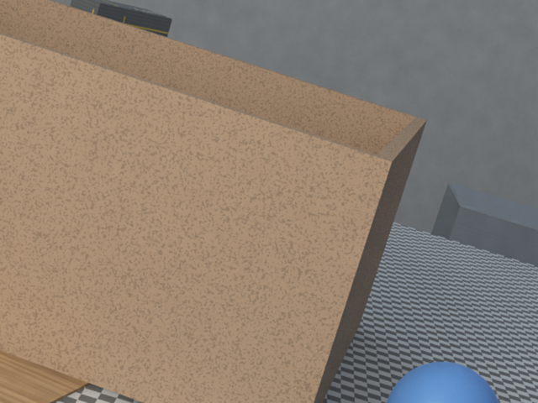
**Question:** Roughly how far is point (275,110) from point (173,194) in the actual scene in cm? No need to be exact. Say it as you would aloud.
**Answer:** Twenty-nine centimetres

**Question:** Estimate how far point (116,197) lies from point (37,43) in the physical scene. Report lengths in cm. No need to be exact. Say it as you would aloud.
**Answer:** Thirty-four centimetres

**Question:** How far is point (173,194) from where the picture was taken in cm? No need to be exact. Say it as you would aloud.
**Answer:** Sixty-four centimetres

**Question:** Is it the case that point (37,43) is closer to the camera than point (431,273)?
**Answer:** Yes

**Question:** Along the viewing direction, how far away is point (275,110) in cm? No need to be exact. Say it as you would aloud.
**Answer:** Ninety-two centimetres

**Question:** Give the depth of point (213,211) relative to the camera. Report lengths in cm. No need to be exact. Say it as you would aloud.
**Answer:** Sixty-three centimetres

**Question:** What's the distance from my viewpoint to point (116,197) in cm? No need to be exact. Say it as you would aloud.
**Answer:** Sixty-four centimetres

